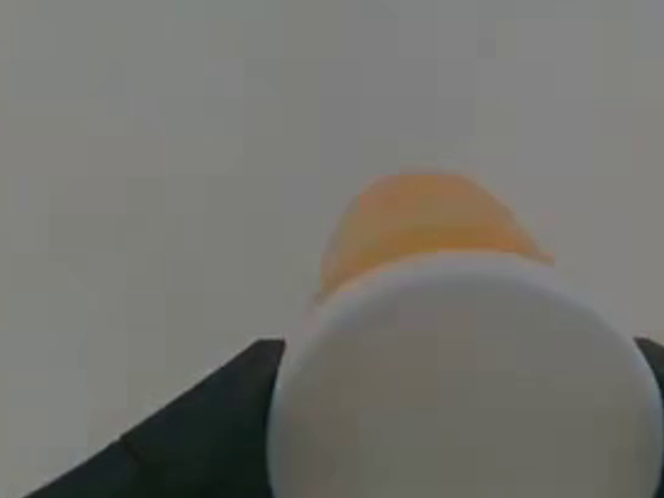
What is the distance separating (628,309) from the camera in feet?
0.61

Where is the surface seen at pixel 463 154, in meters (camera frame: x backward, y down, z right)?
(-0.183, -0.022, 0.031)

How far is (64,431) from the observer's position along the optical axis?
0.20 meters

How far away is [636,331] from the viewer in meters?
0.19

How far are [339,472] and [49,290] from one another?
12.8 cm

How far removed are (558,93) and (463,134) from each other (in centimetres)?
2.4

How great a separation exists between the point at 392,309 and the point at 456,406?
1.3 cm

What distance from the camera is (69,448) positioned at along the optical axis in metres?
0.20

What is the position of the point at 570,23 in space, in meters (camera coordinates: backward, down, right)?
(-0.180, -0.052, 0.055)

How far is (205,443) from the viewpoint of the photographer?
7.6cm

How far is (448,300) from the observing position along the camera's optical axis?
0.264 ft

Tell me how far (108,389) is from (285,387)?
0.12m

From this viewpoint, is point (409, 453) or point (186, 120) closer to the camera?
point (409, 453)

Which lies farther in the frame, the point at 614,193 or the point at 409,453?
the point at 614,193

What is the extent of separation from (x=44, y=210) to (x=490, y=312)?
0.459 ft

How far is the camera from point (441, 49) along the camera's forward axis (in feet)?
0.59

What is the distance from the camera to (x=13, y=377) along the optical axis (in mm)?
195

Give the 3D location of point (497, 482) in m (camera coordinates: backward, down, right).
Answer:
(-0.085, 0.026, 0.018)

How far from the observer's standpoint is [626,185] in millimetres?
182

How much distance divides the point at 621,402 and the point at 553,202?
4.22 inches

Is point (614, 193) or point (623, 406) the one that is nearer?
point (623, 406)
